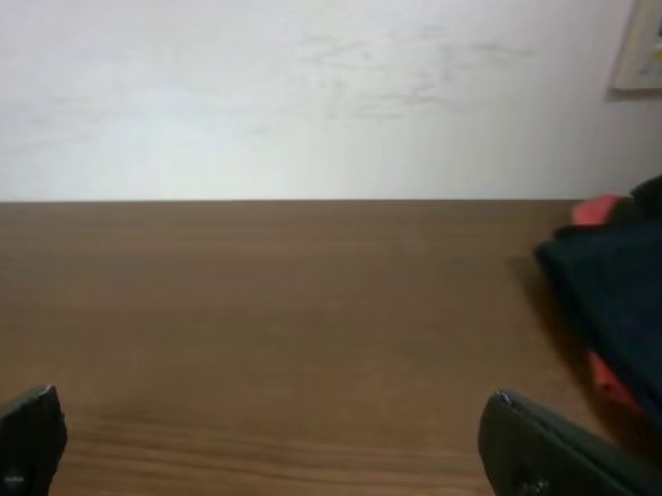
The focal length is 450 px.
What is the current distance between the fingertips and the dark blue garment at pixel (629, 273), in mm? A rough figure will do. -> 409 mm
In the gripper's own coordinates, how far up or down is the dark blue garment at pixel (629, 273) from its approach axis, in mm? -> 104 mm down
